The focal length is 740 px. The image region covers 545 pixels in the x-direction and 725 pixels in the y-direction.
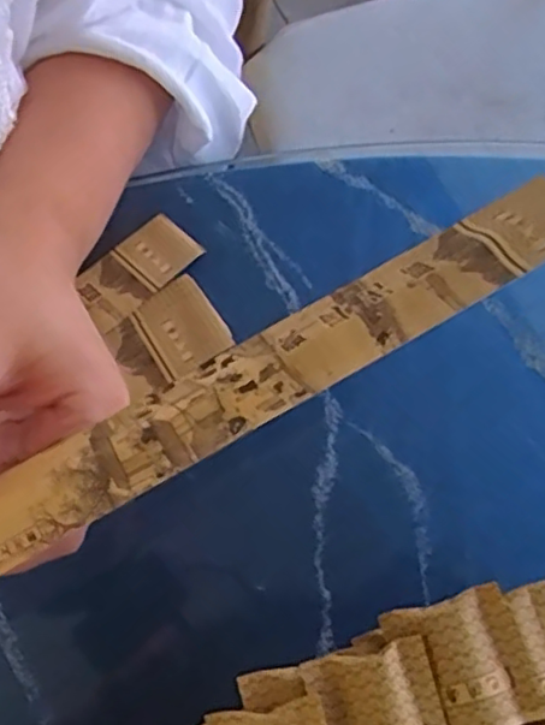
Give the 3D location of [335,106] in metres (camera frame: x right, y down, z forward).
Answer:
(0.065, -0.273, 0.781)

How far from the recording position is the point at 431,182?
376 mm

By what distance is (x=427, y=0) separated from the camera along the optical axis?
2.751 ft

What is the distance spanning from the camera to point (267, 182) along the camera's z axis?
1.198 ft

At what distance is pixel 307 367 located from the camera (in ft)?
0.674

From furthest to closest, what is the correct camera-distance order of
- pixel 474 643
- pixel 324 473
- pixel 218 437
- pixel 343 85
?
pixel 343 85
pixel 324 473
pixel 218 437
pixel 474 643

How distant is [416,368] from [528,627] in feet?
0.574

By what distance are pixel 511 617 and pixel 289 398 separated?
0.241ft

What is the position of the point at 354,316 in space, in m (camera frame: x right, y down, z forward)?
(0.023, -0.014, 0.212)

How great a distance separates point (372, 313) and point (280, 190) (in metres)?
0.170

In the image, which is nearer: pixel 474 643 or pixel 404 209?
pixel 474 643

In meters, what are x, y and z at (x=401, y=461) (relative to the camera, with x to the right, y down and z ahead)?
(0.054, 0.041, 0.328)

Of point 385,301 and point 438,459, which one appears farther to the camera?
point 438,459

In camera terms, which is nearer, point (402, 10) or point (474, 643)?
point (474, 643)

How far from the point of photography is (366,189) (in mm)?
367

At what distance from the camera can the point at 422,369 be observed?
34.7 centimetres

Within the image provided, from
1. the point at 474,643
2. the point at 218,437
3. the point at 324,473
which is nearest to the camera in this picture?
the point at 474,643

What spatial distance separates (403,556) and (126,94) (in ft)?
0.754

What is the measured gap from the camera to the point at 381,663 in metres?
0.173

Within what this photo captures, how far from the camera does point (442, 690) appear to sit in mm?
174

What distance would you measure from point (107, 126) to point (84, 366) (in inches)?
4.99

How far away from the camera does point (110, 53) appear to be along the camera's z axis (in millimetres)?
306
